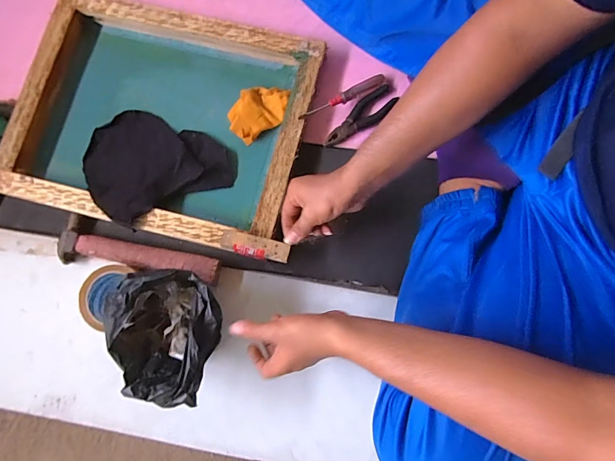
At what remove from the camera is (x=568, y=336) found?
1.397 feet

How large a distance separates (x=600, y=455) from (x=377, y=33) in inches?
22.61

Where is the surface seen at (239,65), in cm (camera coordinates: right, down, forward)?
(-11.8, -28.7, 66.7)

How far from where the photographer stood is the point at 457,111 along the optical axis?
1.419 feet

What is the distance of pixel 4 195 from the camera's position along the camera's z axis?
61.7 cm

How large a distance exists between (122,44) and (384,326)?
2.130 ft

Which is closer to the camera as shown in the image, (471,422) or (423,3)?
(471,422)

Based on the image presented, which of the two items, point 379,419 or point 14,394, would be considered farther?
point 14,394

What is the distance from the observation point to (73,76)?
2.178 ft

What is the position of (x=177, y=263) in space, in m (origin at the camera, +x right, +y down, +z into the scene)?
(-0.203, 0.051, 0.596)

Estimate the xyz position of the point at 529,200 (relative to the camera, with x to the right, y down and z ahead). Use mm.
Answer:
(284, -39, 492)

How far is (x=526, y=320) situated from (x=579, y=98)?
0.255 metres

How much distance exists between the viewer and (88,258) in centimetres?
62.2

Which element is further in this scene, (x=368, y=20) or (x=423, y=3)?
(x=368, y=20)

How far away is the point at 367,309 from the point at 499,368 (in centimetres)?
26.2

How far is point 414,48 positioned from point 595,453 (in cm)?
51.8

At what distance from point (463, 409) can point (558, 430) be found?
0.075 m

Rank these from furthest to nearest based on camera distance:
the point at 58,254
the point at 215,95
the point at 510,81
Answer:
the point at 215,95
the point at 58,254
the point at 510,81

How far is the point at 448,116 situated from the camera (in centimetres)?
43.8

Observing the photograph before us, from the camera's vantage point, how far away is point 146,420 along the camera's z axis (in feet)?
1.911

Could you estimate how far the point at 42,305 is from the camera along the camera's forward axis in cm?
61.6

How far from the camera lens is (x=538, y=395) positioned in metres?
0.327

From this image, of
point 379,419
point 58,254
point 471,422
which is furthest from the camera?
point 58,254
